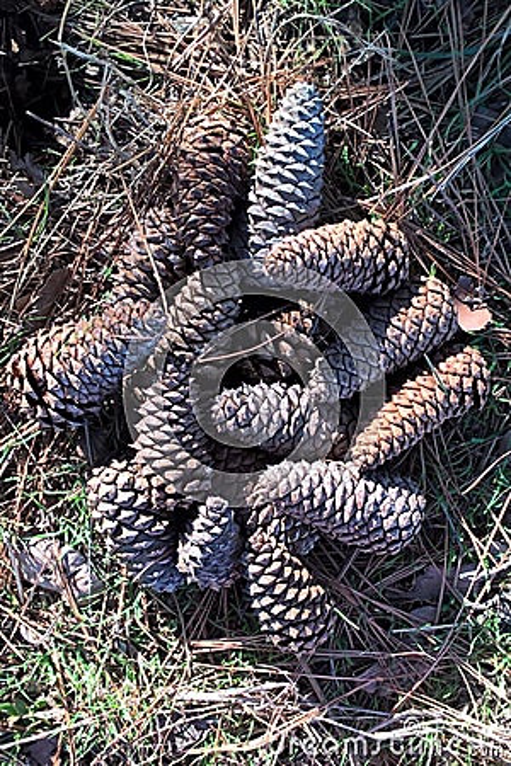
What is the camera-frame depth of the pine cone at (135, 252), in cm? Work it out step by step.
Edge pixels: (152, 208), (151, 301)
Physical span across the view ≈ 6.5 cm
Span in the image = √((152 - 151)² + (301 - 208)²) = 93 px
Focal length ≈ 1110 px
Depth = focal length · physical span / span in the image = 1110 · 6.5 / 93 = 77.6 cm
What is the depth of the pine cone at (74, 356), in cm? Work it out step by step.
Edge pixels: (28, 416), (146, 300)
Physical span across the view ≈ 11.6 cm
Span in the image = √((146 - 28)² + (416 - 300)²) = 165 px
Depth = focal length · physical span / span in the image = 1110 · 11.6 / 165 = 78.0 cm
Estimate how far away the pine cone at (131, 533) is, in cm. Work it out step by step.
Edge pixels: (87, 481), (184, 578)
Physical span across the view ≈ 9.8 cm
Span in the image = √((184 - 87)² + (578 - 481)²) = 137 px
Depth = focal length · physical span / span in the image = 1110 · 9.8 / 137 = 79.4 cm
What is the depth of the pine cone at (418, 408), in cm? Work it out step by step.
Edge pixels: (346, 456), (489, 370)
Physical span across the view ≈ 11.9 cm
Span in the image = √((489 - 346)² + (456 - 370)²) = 167 px
Depth = focal length · physical span / span in the image = 1110 · 11.9 / 167 = 79.1 cm
